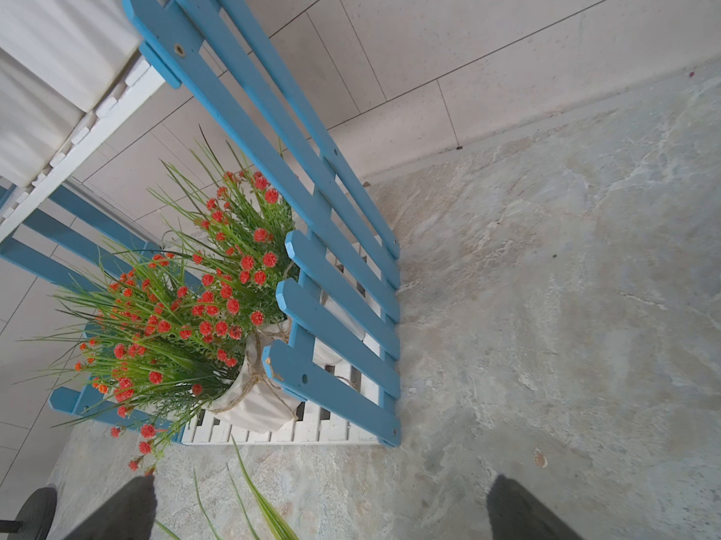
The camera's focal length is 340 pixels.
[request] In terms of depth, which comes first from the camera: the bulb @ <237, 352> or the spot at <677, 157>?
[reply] not in view
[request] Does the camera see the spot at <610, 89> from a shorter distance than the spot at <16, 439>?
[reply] yes
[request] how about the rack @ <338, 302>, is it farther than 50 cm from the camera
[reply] no
